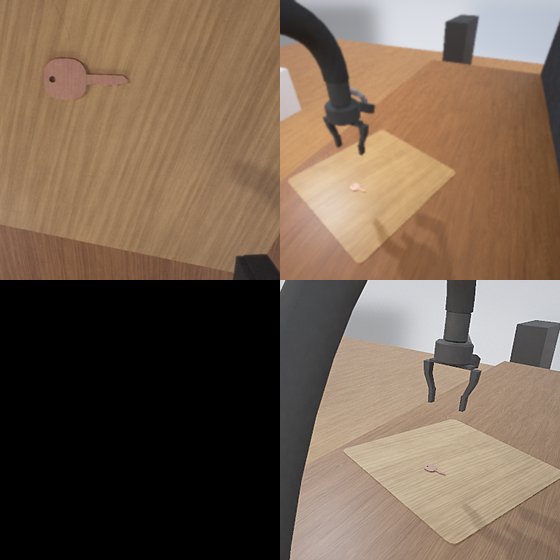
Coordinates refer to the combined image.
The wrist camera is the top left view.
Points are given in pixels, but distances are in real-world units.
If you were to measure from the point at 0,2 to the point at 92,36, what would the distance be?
0.056 metres

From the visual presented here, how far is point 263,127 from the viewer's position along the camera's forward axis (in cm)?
25.6

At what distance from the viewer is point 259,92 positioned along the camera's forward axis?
0.245 m

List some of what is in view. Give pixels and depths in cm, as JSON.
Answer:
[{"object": "key", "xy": [74, 78], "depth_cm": 22.4}]

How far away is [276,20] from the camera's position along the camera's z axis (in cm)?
22.6

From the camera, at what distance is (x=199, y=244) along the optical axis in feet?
0.970

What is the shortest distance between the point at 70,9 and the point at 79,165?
10.4 centimetres

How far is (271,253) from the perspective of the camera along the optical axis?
1.017 feet

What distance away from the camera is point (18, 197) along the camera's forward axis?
0.857 feet

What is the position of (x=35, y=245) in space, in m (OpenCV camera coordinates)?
(-0.082, 0.083, 0.284)

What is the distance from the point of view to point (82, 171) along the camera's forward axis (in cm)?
25.7

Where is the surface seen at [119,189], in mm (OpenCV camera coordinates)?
(-15, 36, 266)

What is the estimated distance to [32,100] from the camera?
23.1 centimetres
